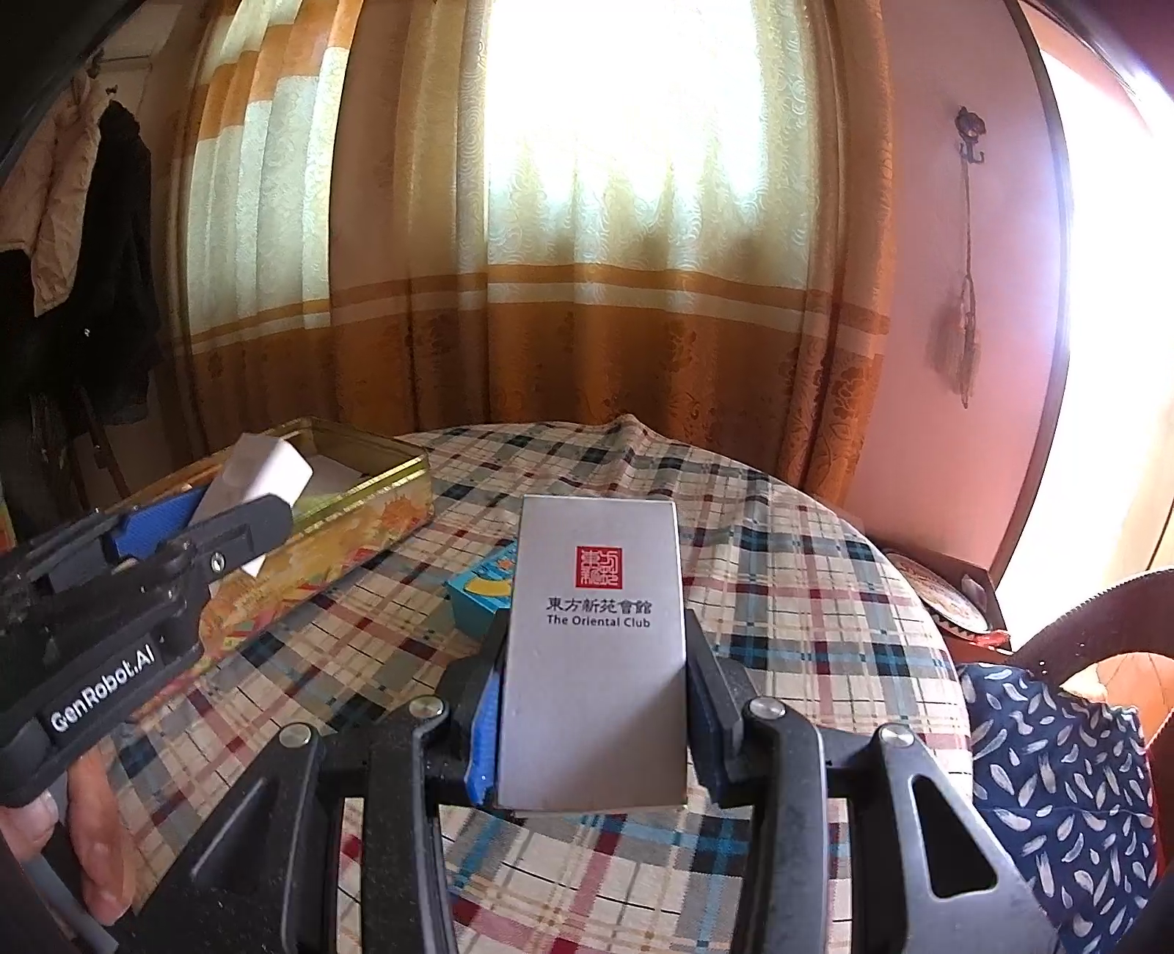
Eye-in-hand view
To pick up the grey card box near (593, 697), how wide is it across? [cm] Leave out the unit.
4.0

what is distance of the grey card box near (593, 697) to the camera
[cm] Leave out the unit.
9.0

